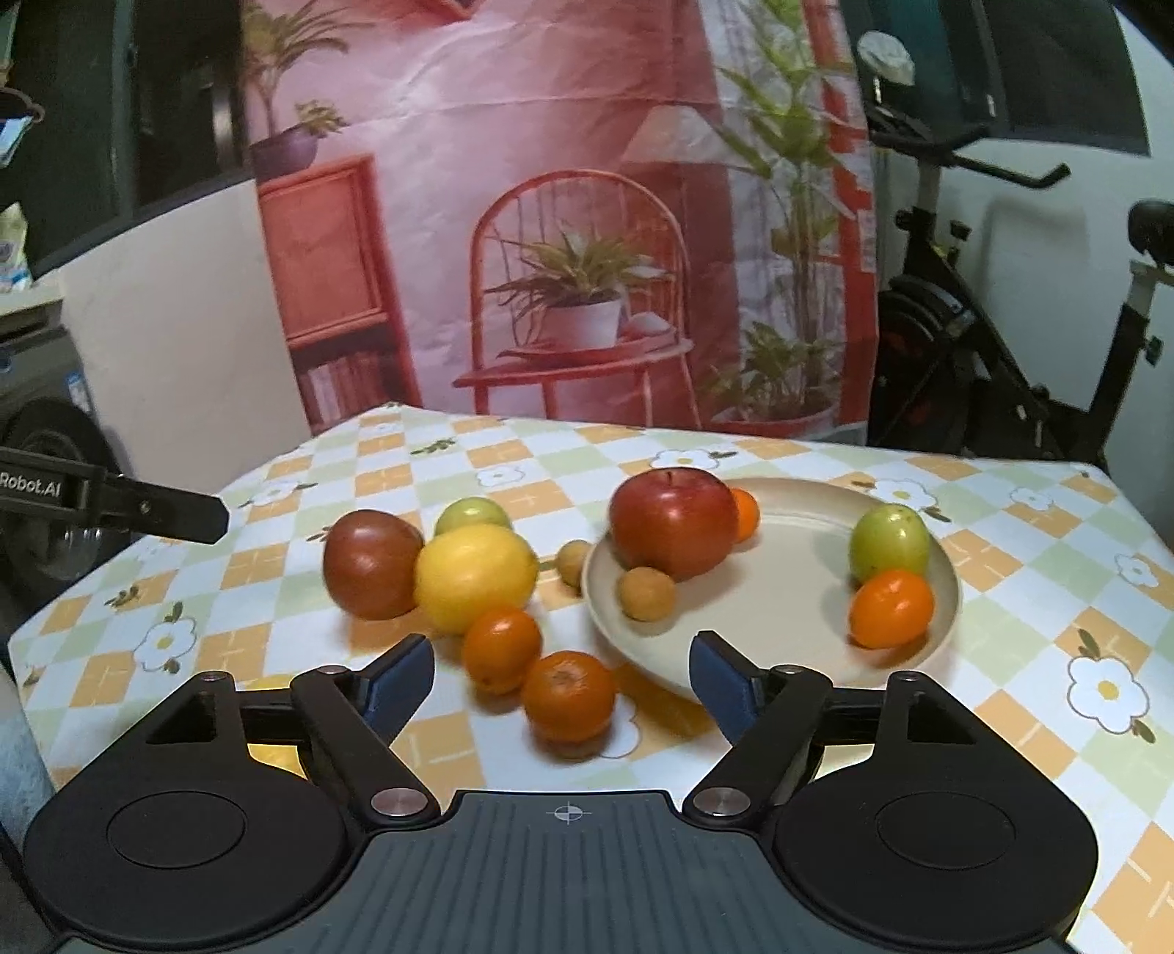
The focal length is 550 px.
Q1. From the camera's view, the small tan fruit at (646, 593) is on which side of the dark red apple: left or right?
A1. right

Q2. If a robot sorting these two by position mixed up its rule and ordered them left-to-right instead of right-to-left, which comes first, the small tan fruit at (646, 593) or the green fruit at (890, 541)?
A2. the small tan fruit

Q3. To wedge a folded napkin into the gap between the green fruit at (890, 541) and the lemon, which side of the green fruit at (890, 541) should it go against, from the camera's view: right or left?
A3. left

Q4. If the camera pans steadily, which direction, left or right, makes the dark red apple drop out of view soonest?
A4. right

